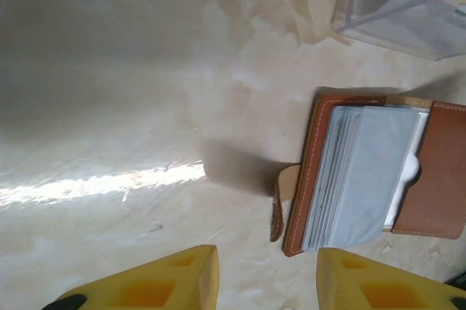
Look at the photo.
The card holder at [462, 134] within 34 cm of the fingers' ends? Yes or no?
Yes.

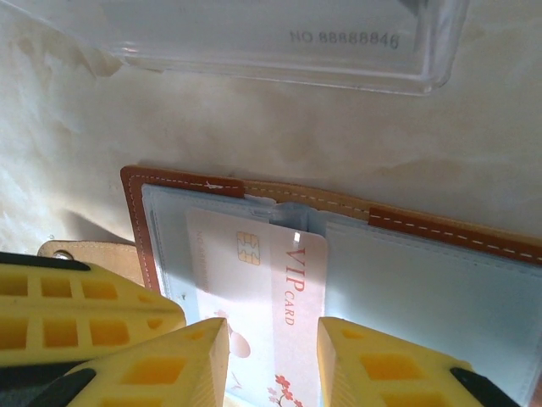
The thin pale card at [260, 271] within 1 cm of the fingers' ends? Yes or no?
No.

